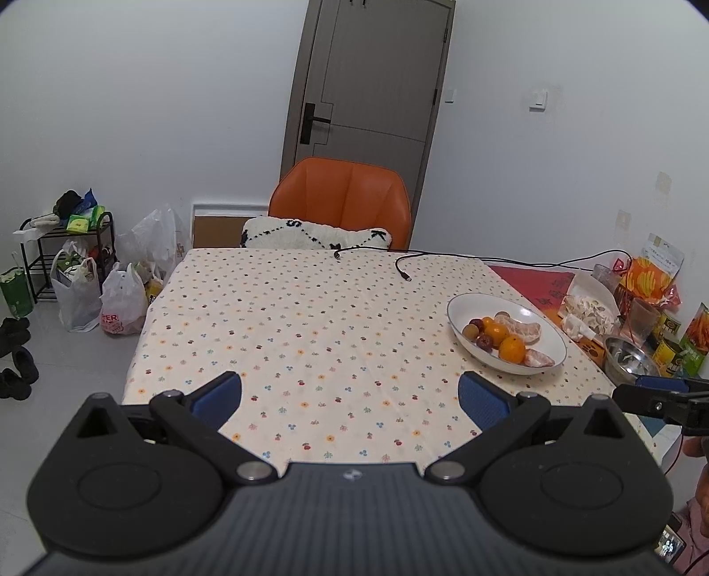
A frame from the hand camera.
1. Between the table at pixel (310, 310) and the orange chair at pixel (341, 200), which is at greater depth? Tell me briefly.
I'd go with the orange chair.
2. Between the surface at (372, 145) and the black rack at pixel (99, 232), which is at greater depth? Tell me briefly.
I'd go with the surface at (372, 145).
3. Between the grey door at pixel (372, 84) and the surface at (491, 373), which is at greater depth? Tell me briefly.
I'd go with the grey door at pixel (372, 84).
